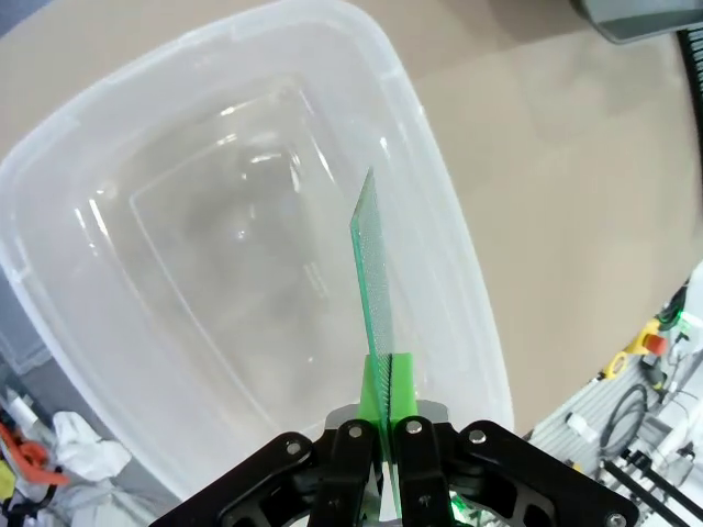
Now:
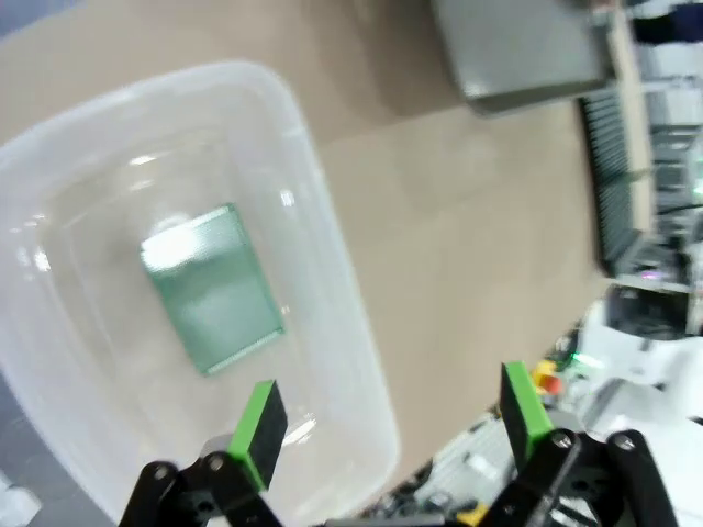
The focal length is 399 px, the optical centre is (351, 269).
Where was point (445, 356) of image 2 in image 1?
[558, 316]
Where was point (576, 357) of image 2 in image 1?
[682, 316]
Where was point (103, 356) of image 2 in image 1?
[186, 331]
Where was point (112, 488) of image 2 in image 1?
[199, 463]
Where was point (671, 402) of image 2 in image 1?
out of view
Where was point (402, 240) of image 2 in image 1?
[515, 190]
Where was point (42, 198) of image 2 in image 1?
[104, 169]
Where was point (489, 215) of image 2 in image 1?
[605, 161]
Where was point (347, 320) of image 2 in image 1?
[461, 290]
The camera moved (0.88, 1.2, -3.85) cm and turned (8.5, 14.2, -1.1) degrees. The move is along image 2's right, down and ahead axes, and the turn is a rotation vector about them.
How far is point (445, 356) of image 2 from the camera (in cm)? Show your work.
In image 1: (558, 316)
Lens distortion: too large to triangulate
Estimated depth ~ 46.5 cm
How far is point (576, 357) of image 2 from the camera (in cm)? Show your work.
In image 1: (682, 316)
Lens distortion: too large to triangulate
Estimated depth ~ 88.8 cm
